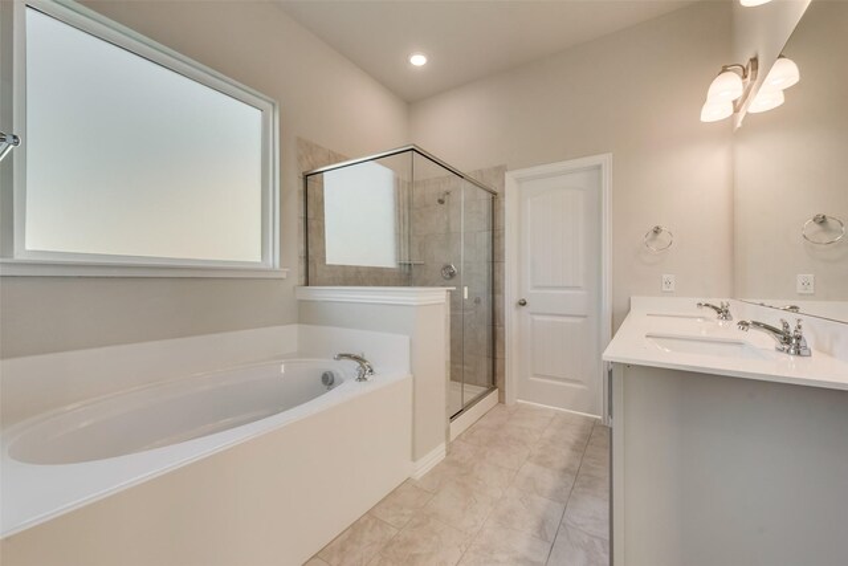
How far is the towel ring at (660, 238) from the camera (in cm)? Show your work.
Opposite edges: (643, 238), (673, 238)
Physical size ≈ 20.3 cm
Apparent size = 673 - 643 = 30 px
Focal length ≈ 330 px
Distance from the camera = focal length * physical size / apparent size = 330 * 20.3 / 30 = 223.3 cm
